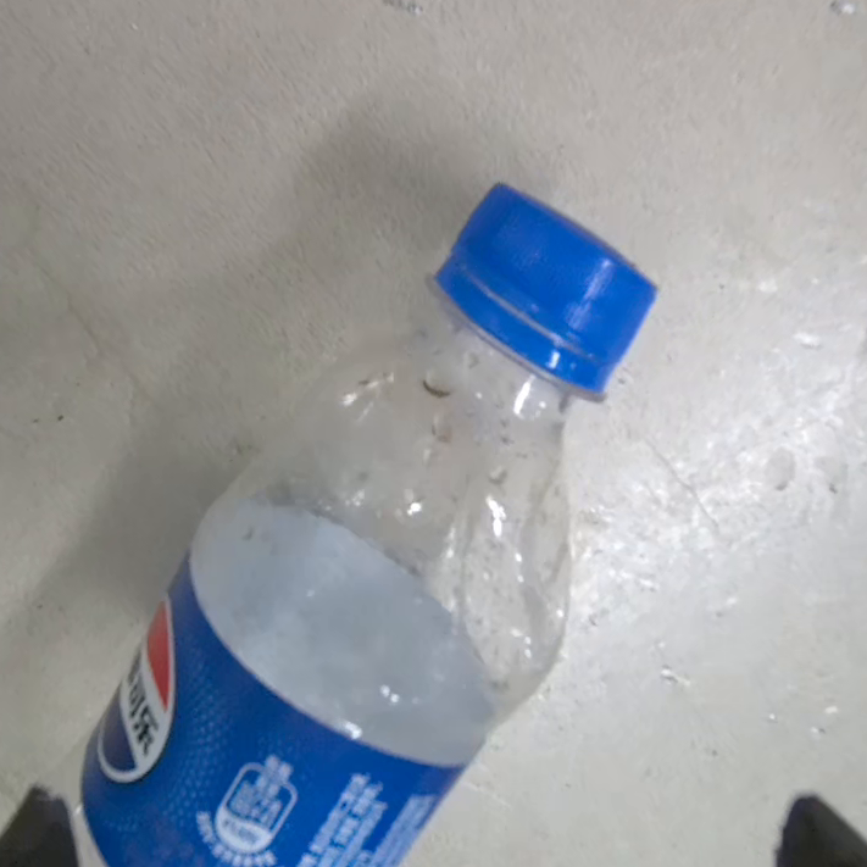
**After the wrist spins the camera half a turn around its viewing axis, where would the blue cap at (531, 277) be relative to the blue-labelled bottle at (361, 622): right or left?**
left

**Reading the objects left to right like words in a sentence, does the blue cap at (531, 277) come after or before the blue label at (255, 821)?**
after

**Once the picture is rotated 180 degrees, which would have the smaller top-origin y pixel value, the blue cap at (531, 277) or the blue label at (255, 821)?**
the blue label

